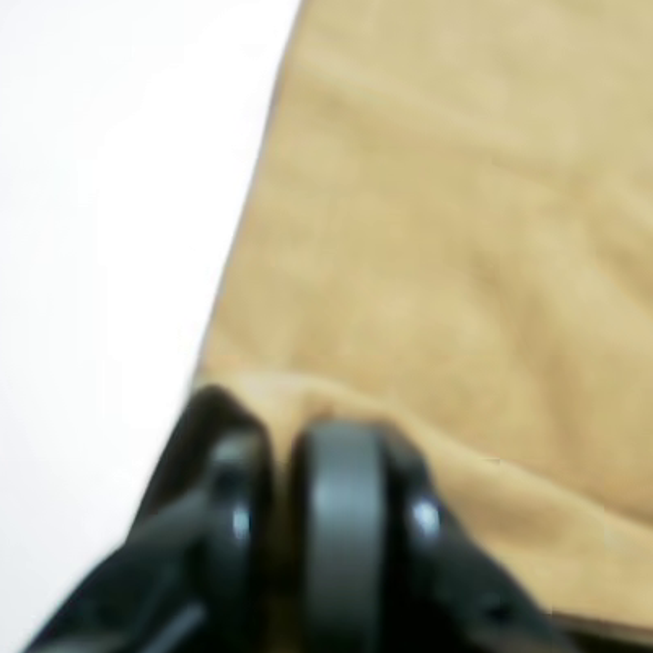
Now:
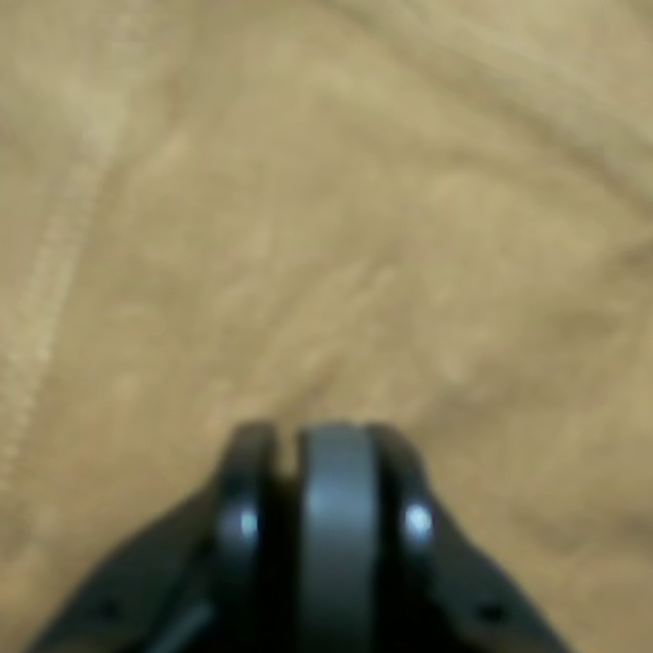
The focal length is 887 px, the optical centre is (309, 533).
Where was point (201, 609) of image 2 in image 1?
on the gripper
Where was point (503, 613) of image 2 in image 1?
on the gripper
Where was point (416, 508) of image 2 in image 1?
on the gripper
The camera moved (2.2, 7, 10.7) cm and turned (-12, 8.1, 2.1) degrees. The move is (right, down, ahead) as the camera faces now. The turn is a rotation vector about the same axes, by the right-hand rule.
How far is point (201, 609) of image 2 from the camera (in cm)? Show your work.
In image 1: it moves with the camera, so can't triangulate
Estimated depth ≈ 8.9 cm
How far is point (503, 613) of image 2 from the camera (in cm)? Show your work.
In image 1: it moves with the camera, so can't triangulate
Estimated depth ≈ 8.8 cm
